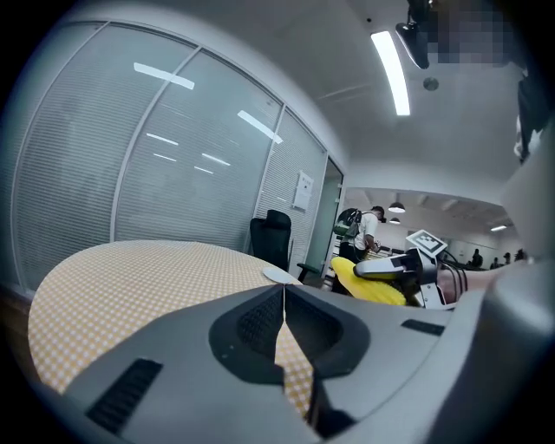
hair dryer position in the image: No hair dryer in this image
